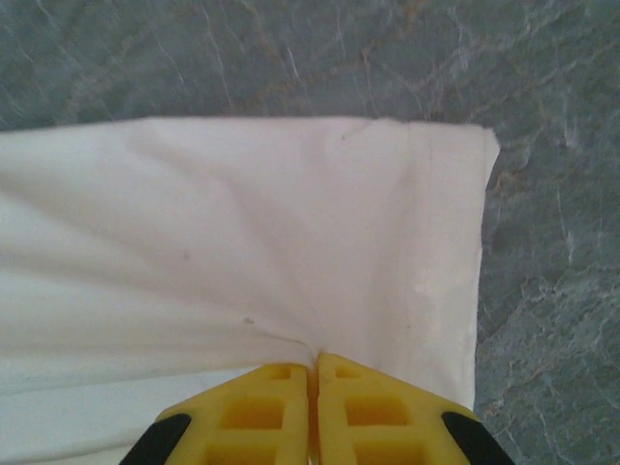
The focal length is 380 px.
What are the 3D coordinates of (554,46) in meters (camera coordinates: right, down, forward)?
(0.087, -0.066, 0.136)

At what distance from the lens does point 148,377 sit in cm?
13.4

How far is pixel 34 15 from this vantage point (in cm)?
12.6

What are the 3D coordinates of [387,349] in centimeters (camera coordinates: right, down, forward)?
(2.6, 4.2, 13.3)

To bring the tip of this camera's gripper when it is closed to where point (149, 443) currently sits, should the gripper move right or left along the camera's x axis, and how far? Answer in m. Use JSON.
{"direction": "left", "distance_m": 0.025}

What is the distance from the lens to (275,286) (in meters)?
0.133

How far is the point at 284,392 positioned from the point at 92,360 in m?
0.097

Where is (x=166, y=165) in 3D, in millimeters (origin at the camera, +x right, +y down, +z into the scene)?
(-51, -22, 129)

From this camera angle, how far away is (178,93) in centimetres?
13.1

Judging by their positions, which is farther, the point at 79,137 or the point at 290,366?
the point at 79,137

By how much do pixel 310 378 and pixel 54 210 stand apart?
0.108m

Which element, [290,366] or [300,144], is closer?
[290,366]

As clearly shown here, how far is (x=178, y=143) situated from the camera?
0.424 ft

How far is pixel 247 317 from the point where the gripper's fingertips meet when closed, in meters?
0.045

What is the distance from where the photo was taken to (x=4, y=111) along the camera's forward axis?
5.08 inches

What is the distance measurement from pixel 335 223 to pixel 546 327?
96 millimetres

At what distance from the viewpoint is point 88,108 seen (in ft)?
0.427

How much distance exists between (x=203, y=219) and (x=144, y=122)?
0.039 meters

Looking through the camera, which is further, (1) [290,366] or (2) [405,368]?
(2) [405,368]

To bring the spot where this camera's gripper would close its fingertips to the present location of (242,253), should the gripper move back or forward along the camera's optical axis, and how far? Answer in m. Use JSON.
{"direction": "forward", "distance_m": 0.039}

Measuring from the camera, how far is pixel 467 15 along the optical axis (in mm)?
133

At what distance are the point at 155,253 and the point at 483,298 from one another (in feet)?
0.405

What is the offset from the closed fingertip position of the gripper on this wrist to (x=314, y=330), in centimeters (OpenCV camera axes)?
(0.0, 0.0, 3.9)

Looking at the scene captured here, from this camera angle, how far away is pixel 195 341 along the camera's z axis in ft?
0.434

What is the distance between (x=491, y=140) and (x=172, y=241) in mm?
120
